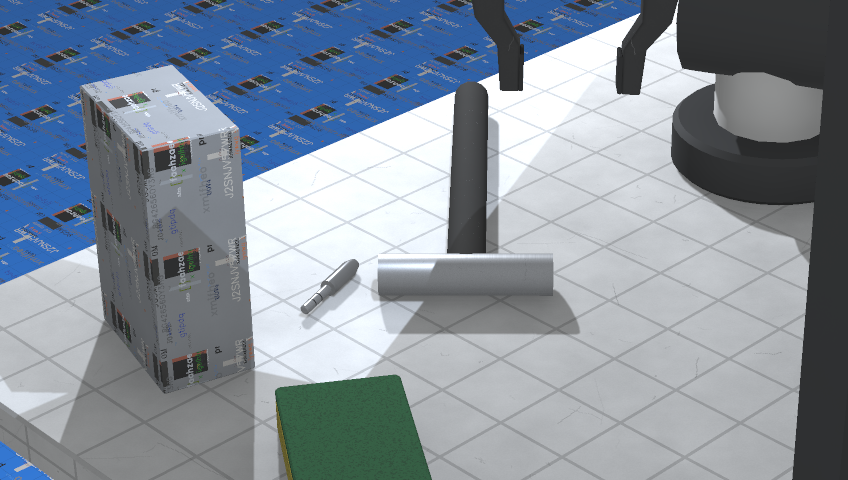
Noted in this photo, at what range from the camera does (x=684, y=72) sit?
1.65 m

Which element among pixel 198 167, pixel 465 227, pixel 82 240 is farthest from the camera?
pixel 82 240

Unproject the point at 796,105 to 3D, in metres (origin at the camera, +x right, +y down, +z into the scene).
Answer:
(0.252, -0.091, 1.458)

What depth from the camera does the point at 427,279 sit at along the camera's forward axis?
135.2 cm

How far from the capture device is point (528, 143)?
155.3 centimetres

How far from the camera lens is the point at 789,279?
1.38m

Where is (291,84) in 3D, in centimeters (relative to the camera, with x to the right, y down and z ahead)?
(-22.8, -26.8, 371.1)

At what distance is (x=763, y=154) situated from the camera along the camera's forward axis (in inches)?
57.26

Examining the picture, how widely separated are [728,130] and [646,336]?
0.740ft

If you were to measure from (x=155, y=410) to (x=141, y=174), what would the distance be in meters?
0.15

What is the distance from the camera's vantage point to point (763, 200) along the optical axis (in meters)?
1.46

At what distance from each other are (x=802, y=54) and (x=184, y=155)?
1.453 ft

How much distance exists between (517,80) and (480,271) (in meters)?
0.33

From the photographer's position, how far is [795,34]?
141.2 cm

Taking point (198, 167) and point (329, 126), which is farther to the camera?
point (329, 126)

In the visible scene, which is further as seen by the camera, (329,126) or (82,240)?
(329,126)

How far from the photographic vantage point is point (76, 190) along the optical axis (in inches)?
133.19

